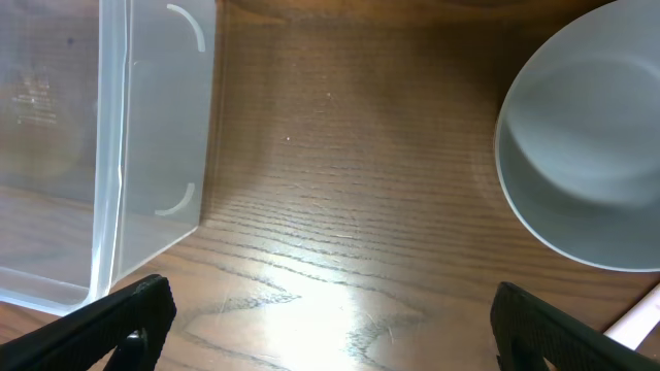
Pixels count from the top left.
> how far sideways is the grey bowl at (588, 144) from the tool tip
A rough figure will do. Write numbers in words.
six inches to the right
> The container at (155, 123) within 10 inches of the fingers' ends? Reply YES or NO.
YES
